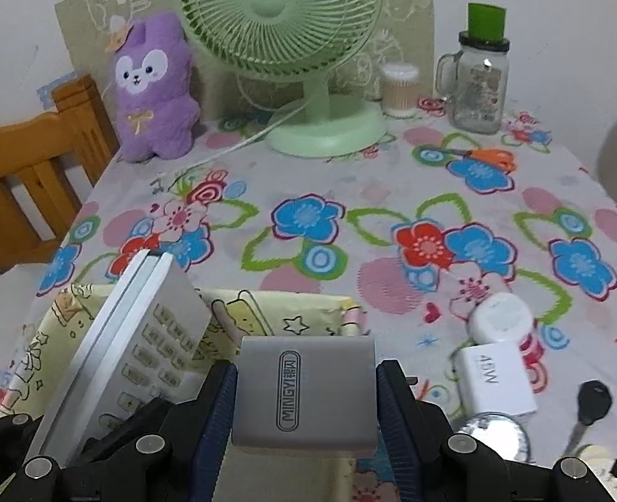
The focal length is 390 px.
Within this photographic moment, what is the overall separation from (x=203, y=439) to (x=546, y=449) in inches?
9.63

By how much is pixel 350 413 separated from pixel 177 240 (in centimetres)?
33.5

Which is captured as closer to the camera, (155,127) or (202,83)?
(155,127)

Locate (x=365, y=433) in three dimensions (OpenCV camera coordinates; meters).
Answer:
(0.017, 0.054, 0.105)

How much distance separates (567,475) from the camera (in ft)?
0.194

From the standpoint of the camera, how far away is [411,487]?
0.234ft

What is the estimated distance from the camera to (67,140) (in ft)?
1.852

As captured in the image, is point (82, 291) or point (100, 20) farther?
point (100, 20)

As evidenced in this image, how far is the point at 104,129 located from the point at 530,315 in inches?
26.11

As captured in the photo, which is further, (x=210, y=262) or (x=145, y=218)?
(x=145, y=218)

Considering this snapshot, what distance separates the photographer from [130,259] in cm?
38.8

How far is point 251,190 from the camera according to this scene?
1.469 feet

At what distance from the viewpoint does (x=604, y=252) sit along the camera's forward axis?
1.052 ft

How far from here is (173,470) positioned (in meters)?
0.069

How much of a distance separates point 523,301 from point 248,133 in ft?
1.448

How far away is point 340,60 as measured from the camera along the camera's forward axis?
0.387 meters

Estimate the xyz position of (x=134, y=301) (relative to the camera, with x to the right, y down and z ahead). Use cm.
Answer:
(-6.3, 1.8, 12.8)
